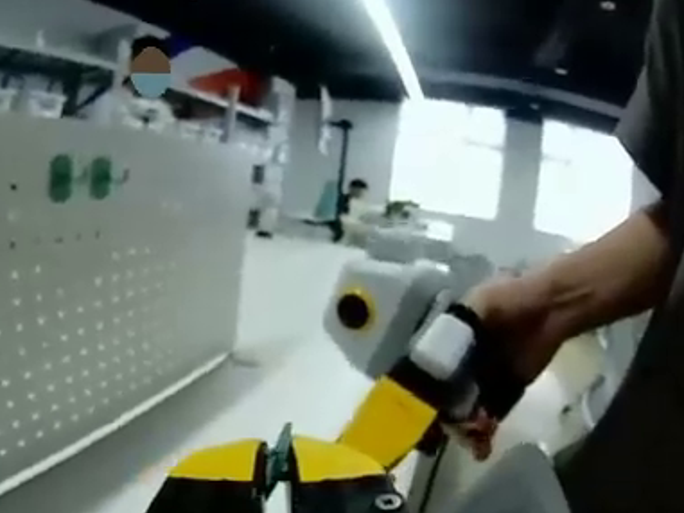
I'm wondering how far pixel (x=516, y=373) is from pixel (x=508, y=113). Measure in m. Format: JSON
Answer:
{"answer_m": 5.38}
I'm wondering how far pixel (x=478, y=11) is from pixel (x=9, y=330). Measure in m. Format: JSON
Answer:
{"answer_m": 3.76}
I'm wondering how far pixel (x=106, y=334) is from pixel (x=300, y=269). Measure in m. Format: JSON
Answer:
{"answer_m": 1.05}
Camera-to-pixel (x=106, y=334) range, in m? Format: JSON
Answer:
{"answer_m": 0.36}
